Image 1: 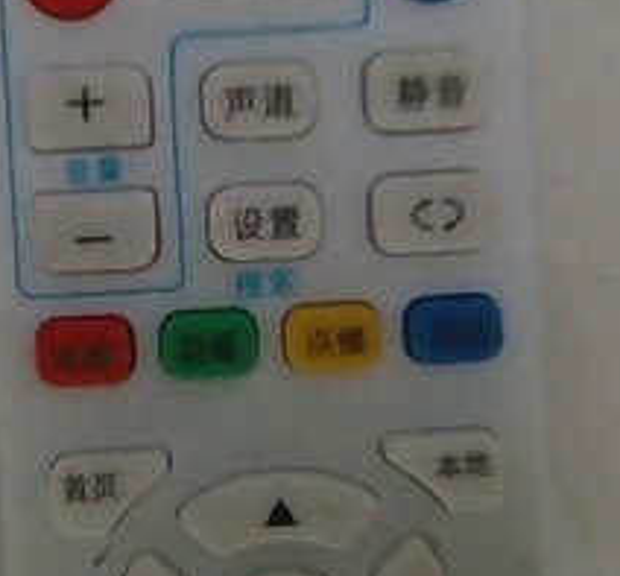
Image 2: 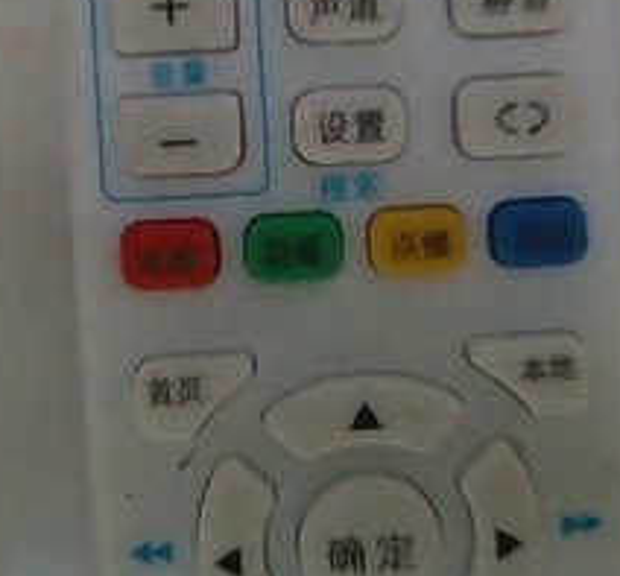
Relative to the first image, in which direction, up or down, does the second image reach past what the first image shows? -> down
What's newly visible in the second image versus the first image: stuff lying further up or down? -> down
